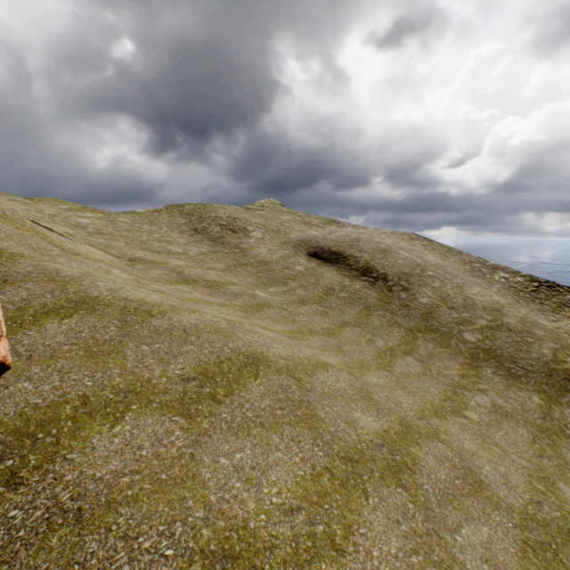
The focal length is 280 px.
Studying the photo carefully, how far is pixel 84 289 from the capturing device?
298 inches

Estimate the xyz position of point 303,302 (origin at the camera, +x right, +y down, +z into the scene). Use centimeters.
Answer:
(116, 111, 1814)

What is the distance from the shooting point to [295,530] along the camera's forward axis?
13.4 ft

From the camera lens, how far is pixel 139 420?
191 inches

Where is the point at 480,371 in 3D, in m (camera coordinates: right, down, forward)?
(9.59, 4.26, 13.98)

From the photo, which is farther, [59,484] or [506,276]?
[506,276]

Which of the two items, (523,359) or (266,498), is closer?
(266,498)

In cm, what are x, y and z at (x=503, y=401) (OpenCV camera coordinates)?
(943, 501, 1229)

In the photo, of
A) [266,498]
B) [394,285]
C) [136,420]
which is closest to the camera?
[266,498]

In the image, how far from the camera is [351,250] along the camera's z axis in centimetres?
2555

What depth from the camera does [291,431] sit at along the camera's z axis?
5871 mm

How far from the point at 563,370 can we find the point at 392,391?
33.6 feet

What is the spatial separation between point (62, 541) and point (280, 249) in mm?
23971

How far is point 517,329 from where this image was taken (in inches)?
655

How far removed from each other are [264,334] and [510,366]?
13008 millimetres

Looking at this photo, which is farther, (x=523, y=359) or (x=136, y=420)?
(x=523, y=359)

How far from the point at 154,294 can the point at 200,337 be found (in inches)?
137

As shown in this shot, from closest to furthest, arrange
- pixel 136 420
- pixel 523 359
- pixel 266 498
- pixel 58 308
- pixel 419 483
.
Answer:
1. pixel 266 498
2. pixel 136 420
3. pixel 419 483
4. pixel 58 308
5. pixel 523 359

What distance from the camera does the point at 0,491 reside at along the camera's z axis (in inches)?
141

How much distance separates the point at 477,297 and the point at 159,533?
23.1 m

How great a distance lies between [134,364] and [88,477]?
232 cm

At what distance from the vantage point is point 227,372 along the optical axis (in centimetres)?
669

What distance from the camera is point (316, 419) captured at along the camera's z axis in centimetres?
647
